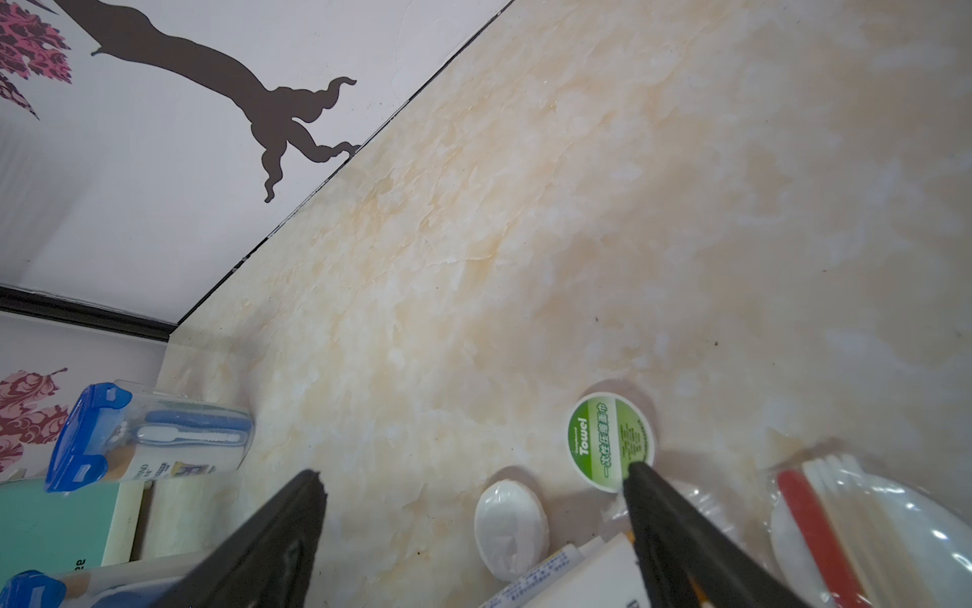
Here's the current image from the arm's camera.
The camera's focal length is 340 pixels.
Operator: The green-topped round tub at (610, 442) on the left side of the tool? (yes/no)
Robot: No.
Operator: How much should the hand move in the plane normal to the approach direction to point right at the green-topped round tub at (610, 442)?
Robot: 7.5 centimeters right, 6.6 centimeters down.
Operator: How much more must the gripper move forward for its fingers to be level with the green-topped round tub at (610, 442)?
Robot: 7.3 centimeters.
